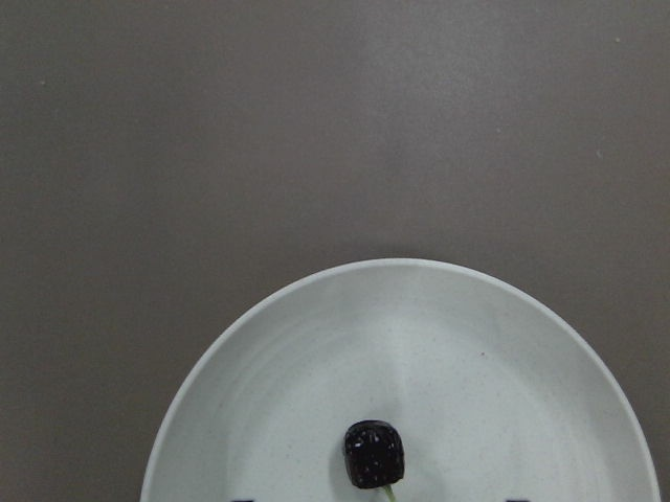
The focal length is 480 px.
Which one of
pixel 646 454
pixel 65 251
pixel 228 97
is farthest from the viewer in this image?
pixel 228 97

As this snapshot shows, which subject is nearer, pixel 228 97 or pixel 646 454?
pixel 646 454

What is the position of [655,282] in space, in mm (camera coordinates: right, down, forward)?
(155, 16, 235)

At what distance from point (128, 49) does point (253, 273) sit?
0.424 feet

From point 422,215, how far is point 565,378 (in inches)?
3.72

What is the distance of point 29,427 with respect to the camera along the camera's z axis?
0.203 meters

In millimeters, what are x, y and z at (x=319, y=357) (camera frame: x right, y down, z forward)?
(-7, 47, 210)

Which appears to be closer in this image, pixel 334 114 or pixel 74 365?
pixel 74 365

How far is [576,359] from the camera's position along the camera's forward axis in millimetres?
199

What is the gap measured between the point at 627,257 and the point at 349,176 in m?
0.142

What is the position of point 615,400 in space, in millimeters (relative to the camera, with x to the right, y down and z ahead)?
(112, 61, 194)

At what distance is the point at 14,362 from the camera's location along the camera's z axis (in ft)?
0.680

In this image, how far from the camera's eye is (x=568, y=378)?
20.3 centimetres

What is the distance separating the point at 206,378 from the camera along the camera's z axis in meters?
0.187

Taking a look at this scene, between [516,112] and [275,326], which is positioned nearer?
[275,326]

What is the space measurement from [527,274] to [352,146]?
104 millimetres

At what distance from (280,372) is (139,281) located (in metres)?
0.076

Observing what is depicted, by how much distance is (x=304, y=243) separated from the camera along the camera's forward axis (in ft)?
0.745

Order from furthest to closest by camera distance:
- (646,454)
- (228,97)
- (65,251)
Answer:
(228,97)
(65,251)
(646,454)

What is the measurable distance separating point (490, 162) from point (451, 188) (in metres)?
0.025

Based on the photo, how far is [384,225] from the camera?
231mm

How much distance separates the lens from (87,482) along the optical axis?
0.200 m

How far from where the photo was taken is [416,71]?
0.249 metres
